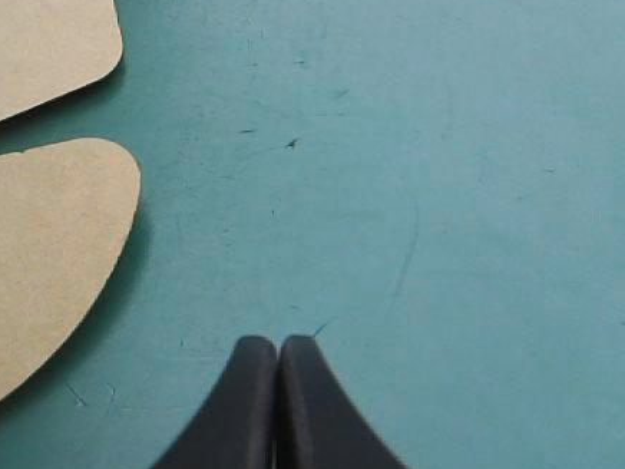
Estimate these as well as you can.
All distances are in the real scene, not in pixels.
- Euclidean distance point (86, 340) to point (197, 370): 4 centimetres
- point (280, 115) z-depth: 28 centimetres
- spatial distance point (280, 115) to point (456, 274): 9 centimetres
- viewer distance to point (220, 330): 24 centimetres
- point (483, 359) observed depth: 25 centimetres
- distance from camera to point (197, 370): 24 centimetres
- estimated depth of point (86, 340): 24 centimetres
